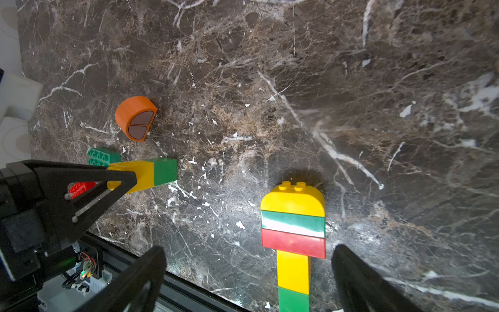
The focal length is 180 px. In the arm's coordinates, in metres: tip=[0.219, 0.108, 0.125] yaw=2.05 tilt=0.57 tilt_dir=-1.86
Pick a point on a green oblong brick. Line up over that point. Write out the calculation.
Green oblong brick: at (309, 225)
Where the gripper would land: (286, 203)
Gap right in the picture ≈ 0.023 m
Gap up in the picture ≈ -0.017 m
Picture right, in the arm's axes = (cos(yaw), sin(yaw)) = (cos(2.05), sin(2.05)) = (-0.461, 0.887)
Picture up, in the arm's axes = (-sin(yaw), cos(yaw)) = (-0.887, -0.461)
Move = gap right · picture right + gap up · picture up = 0.023 · (-0.461, 0.887) + (-0.017) · (-0.887, -0.461) = (0.004, 0.028) m
New position = tip + move = (0.219, 0.108) + (0.004, 0.028) = (0.223, 0.136) m
Length of the move = √(0.004² + 0.028²) = 0.028 m
Lined up before moving (within 0.02 m)? 0.028 ≥ 0.02, so no
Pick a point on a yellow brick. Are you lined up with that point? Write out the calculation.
Yellow brick: at (293, 263)
Where the gripper would land: (286, 203)
Gap right in the picture ≈ 0.008 m
Gap up in the picture ≈ -0.058 m
Picture right, in the arm's axes = (cos(yaw), sin(yaw)) = (cos(2.05), sin(2.05)) = (-0.461, 0.887)
Picture up, in the arm's axes = (-sin(yaw), cos(yaw)) = (-0.887, -0.461)
Move = gap right · picture right + gap up · picture up = 0.008 · (-0.461, 0.887) + (-0.058) · (-0.887, -0.461) = (0.048, 0.034) m
New position = tip + move = (0.219, 0.108) + (0.048, 0.034) = (0.267, 0.142) m
Length of the move = √(0.048² + 0.034²) = 0.059 m
Lined up (within 0.02 m)? 0.059 ≥ 0.02, so no
